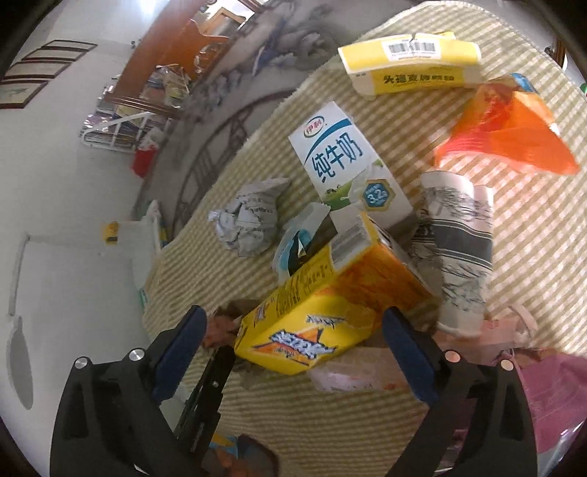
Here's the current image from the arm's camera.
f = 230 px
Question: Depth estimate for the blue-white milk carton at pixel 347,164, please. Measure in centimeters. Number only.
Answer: 14.3

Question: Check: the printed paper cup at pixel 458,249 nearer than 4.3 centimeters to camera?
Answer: no

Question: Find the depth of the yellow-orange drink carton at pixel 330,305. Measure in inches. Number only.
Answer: 4.6

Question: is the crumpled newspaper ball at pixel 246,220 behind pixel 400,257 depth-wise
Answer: yes

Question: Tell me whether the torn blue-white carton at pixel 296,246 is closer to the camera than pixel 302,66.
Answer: yes

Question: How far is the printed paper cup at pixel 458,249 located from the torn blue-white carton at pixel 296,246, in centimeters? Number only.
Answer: 10.1

